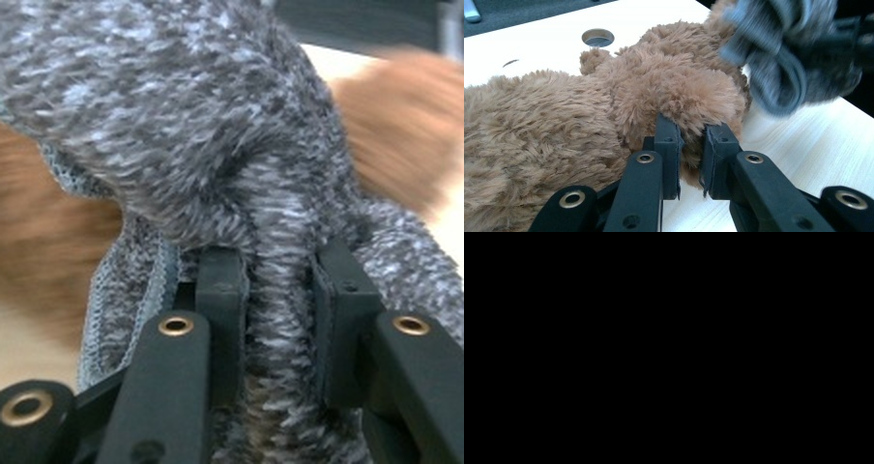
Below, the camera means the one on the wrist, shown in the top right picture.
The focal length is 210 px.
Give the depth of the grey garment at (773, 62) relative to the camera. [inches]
The depth is 6.4 in.

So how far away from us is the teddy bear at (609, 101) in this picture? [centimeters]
About 10.0 cm.

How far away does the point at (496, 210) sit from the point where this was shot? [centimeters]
Around 8.8 cm.

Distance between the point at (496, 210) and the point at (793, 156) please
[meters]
The distance is about 0.288 m.

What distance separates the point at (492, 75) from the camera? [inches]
I'd estimate 10.1 in.

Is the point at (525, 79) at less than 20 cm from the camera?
Yes.

